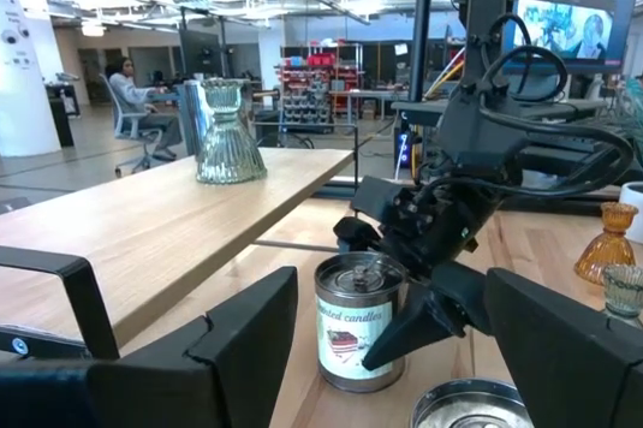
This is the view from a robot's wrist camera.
### To centre the round silvery metal tin at (x=470, y=403) in a zoomed-in view, which direction should the image itself be dragged, right or left?
left

### Starting from the centre of the picture, which direction leads away from the round silvery metal tin at (x=470, y=403), left or right?
left

